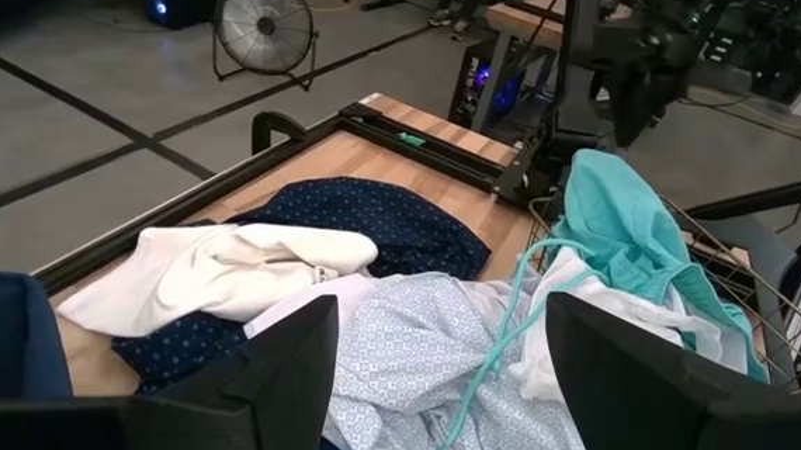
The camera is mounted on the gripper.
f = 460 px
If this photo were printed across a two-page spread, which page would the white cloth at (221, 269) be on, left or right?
left
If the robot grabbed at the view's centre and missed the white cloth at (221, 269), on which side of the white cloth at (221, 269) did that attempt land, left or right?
right
